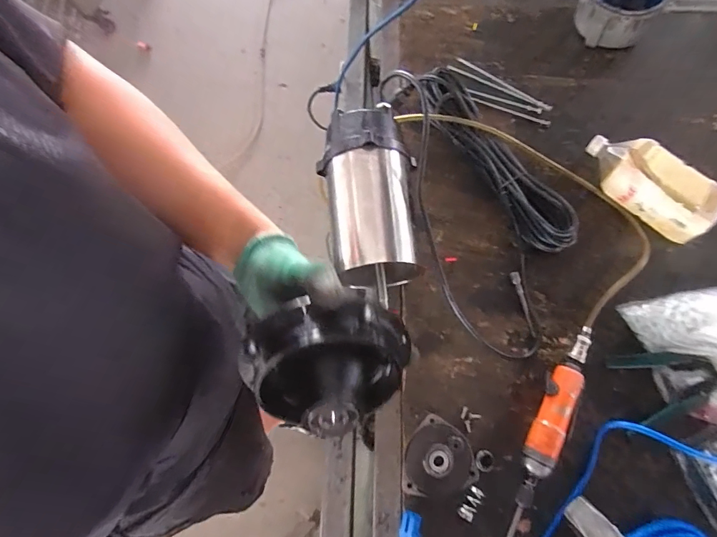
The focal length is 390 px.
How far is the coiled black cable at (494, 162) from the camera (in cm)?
63.1
